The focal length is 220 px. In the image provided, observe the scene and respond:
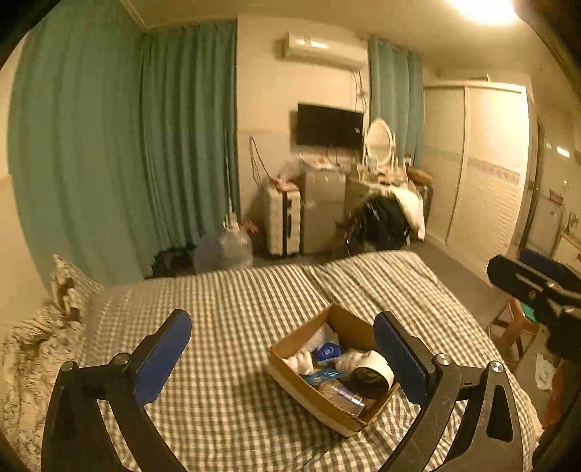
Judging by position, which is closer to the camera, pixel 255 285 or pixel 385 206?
pixel 255 285

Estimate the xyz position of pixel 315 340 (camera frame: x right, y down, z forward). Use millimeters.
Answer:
(71, 197, 450)

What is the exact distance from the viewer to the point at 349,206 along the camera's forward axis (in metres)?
2.038

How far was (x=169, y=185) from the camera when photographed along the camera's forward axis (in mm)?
1898

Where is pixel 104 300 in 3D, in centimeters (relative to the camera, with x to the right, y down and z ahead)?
(-58.0, 17.0, 54.7)

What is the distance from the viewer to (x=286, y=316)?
0.543 m

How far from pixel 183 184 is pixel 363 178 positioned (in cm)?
174.7

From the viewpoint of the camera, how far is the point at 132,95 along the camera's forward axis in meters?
1.241

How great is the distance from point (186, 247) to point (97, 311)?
5.671 ft

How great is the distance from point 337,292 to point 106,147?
4.981 feet

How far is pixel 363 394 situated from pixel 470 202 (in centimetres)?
240.5

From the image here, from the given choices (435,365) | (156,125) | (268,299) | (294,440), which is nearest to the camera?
(435,365)

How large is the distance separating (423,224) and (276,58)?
1934mm

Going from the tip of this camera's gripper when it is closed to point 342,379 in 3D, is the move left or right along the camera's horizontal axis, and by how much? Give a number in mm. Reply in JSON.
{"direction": "right", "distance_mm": 112}

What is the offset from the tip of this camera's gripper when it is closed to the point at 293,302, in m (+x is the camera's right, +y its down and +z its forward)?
(0.032, 0.110, 0.456)

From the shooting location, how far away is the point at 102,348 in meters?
0.393

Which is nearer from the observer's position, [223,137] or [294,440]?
[294,440]

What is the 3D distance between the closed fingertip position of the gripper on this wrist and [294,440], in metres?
0.331

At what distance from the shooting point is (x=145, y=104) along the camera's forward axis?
1435mm

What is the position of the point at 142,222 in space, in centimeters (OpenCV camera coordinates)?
(-121.3, -22.8, 167.4)

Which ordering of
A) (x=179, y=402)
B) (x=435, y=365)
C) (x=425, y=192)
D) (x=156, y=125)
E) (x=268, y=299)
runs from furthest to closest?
(x=425, y=192) > (x=156, y=125) > (x=268, y=299) > (x=179, y=402) > (x=435, y=365)

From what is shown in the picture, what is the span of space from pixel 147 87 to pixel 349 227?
2.157m

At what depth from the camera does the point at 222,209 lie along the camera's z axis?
7.099ft

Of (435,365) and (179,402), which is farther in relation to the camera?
(179,402)

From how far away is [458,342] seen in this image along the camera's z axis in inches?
16.47

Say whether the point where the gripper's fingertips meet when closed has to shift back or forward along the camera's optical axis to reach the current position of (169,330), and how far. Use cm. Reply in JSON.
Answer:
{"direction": "back", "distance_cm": 4.3}

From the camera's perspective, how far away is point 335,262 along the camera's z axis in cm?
77.1
